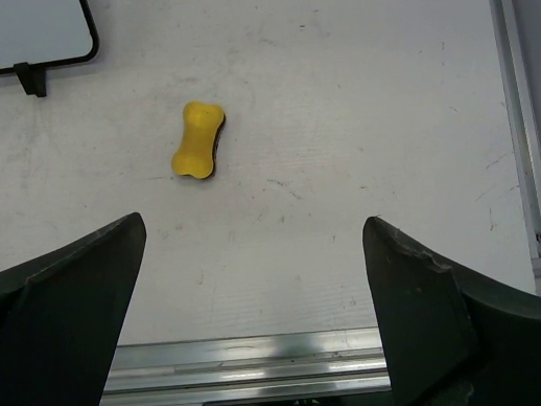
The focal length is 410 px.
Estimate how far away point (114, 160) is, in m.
0.409
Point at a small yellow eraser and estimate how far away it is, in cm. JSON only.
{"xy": [193, 158], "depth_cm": 38.6}
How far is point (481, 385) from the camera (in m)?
0.068
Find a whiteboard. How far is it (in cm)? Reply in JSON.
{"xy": [10, 5], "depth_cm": 37.1}
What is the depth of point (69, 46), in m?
0.391
